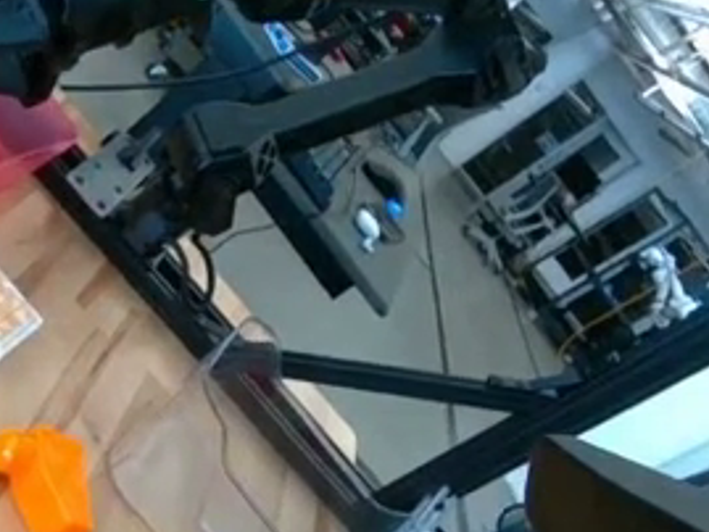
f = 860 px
- Can you tell if pixel 22,433 is more than 80 centimeters away from the camera?
- nope
- Looking at this photo, what's the depth of pixel 61,443 (centimetres)? Round it.
- Looks like 49 centimeters.
- Is pixel 83,433 farther from the camera than pixel 581,185?
- nope
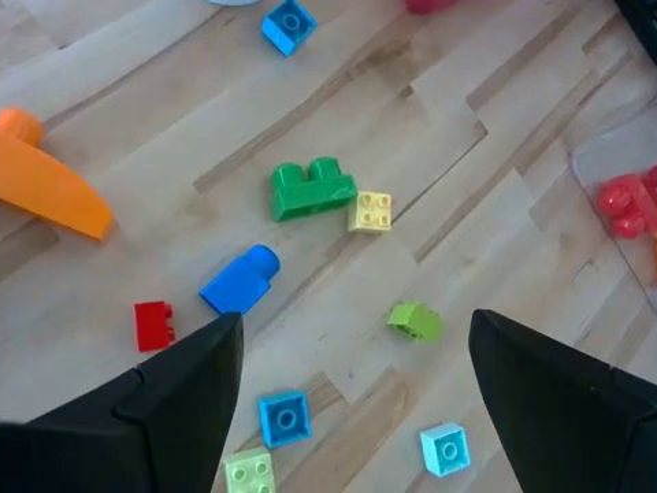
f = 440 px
- Can you tell if pixel 270,128 is more than 90 centimeters away from the camera?
- nope
- Looking at this photo, what's the depth of pixel 466,292 (centimetres)? Round it.
- Looks like 42 centimeters.
- Is pixel 234,403 farther from the camera than pixel 78,451?
- yep
